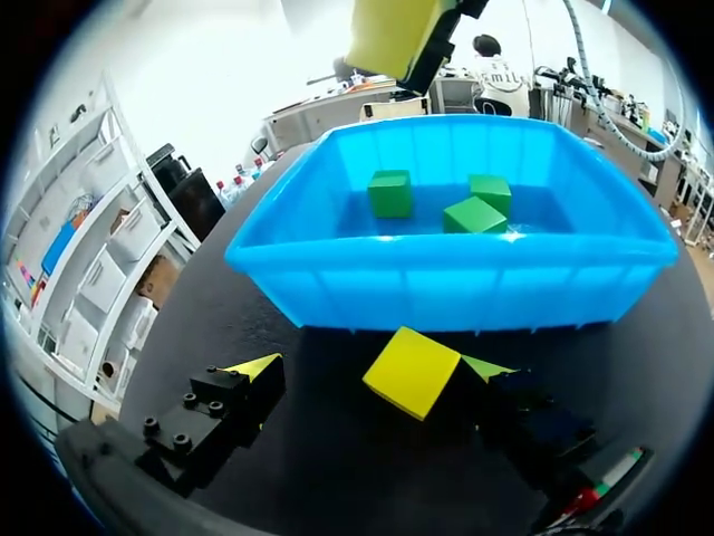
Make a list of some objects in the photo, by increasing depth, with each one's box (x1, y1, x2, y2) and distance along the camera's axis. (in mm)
yellow cube: [363, 327, 461, 420]; 87 mm
blue plastic bin: [225, 115, 678, 332]; 104 mm
green cube: [443, 197, 508, 233]; 127 mm
green cube: [469, 174, 511, 218]; 139 mm
green cube: [368, 171, 413, 218]; 174 mm
black coffee machine: [147, 143, 225, 241]; 1065 mm
chair: [472, 84, 530, 117]; 1139 mm
chair: [359, 97, 431, 122]; 1228 mm
plastic bottle: [216, 181, 238, 210]; 1334 mm
chair: [251, 136, 270, 162]; 1671 mm

